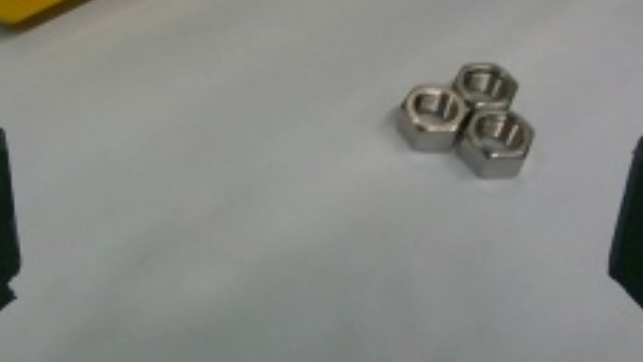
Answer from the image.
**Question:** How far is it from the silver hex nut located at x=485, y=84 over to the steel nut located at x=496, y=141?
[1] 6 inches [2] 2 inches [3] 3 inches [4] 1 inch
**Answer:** 4

